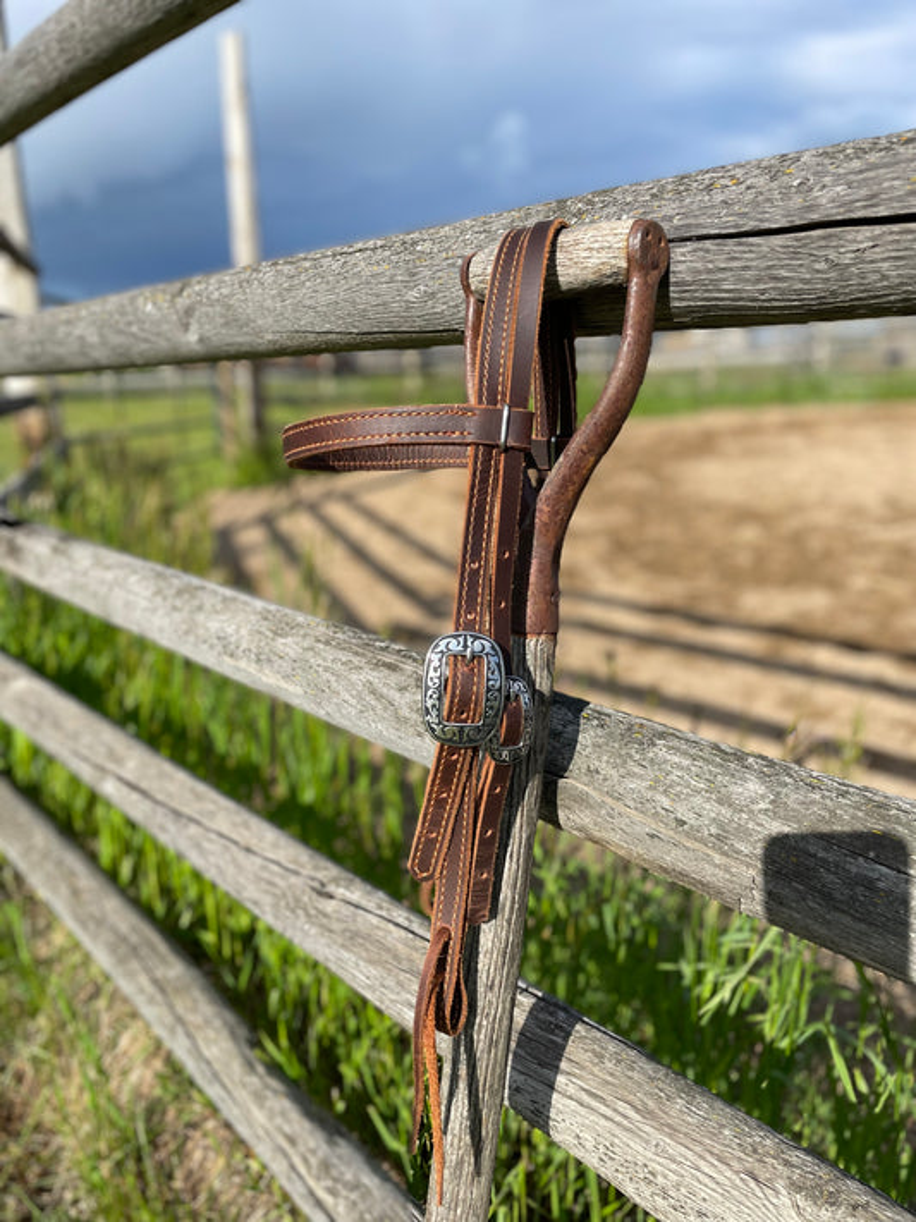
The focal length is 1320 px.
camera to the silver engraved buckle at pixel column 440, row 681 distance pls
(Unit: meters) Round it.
0.65 m
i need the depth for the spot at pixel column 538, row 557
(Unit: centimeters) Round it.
69 cm
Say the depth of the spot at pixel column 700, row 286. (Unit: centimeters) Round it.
70 cm
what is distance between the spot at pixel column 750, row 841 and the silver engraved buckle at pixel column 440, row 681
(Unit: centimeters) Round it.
19 cm
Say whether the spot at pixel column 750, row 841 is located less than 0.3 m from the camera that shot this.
No
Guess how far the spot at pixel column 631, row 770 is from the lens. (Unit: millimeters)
742 mm
